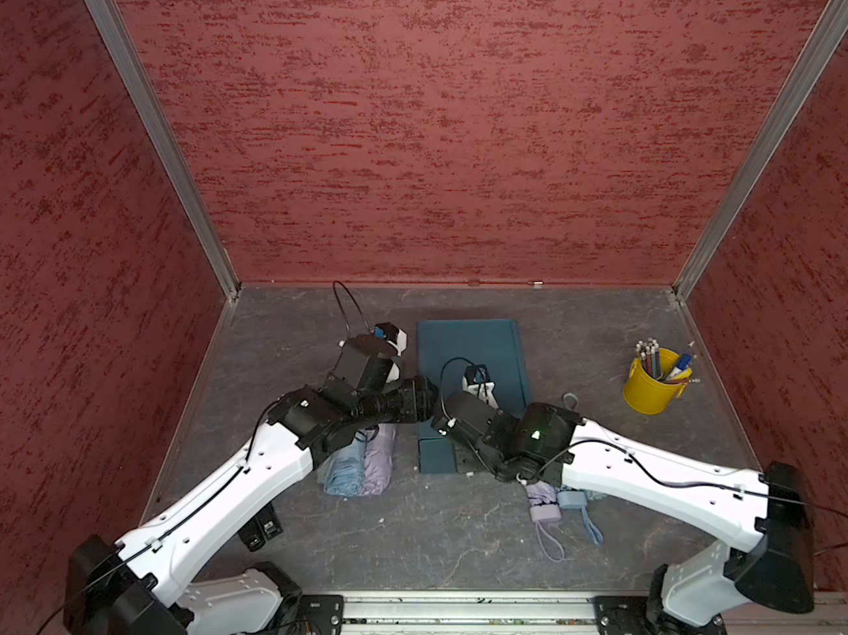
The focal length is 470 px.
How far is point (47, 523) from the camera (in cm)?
68.2
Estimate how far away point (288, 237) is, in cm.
115.1
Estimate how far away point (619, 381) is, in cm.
105.4
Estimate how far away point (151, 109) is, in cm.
88.3
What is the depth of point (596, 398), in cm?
103.1
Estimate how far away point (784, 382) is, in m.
0.91
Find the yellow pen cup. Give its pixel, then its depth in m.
(643, 393), 0.949 m
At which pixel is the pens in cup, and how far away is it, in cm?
(648, 350), 89.4 cm
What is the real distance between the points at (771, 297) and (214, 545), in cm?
105.8
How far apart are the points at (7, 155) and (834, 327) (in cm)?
126.8
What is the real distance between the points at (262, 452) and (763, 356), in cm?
98.7
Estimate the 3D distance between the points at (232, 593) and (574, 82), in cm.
96.5
